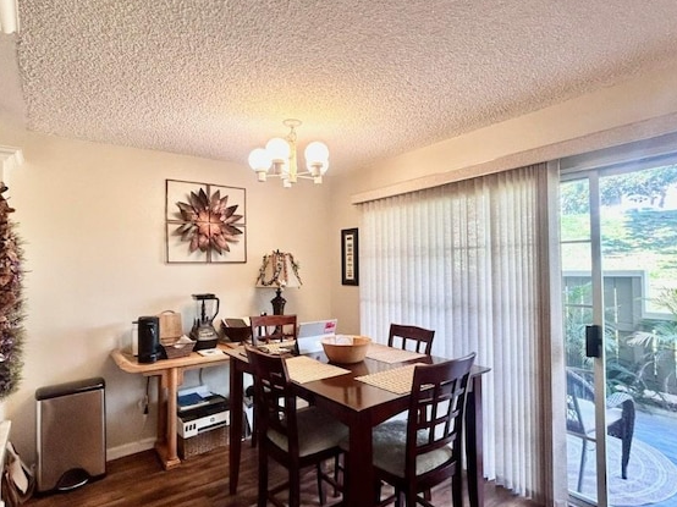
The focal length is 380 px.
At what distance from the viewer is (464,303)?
2740 millimetres

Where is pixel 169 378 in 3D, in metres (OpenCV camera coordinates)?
(-1.21, 0.89, 2.72)

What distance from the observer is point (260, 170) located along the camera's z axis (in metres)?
2.30

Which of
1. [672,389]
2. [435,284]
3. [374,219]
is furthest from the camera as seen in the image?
[374,219]

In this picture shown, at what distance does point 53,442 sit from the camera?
2.51 meters

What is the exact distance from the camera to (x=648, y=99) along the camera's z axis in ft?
6.19

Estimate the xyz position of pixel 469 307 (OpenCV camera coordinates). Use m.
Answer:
(0.95, 0.39, 2.71)

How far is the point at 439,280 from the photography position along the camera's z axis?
294 cm

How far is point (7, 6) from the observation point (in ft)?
4.35

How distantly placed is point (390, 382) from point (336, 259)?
2317mm

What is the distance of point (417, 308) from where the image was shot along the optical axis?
3120 mm

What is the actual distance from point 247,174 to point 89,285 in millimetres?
1602

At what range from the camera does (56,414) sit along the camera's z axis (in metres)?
2.53

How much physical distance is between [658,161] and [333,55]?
1.79 metres

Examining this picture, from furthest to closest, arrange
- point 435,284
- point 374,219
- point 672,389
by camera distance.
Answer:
point 374,219
point 435,284
point 672,389

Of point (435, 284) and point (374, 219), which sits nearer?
point (435, 284)

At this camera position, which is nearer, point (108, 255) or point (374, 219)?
point (108, 255)

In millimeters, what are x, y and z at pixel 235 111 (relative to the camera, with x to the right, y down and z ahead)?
(-639, -880, 2373)

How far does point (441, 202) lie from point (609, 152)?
1111 mm

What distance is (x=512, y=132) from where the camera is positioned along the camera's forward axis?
2.48 meters

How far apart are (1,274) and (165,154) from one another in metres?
1.60

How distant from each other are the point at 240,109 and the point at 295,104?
35 centimetres
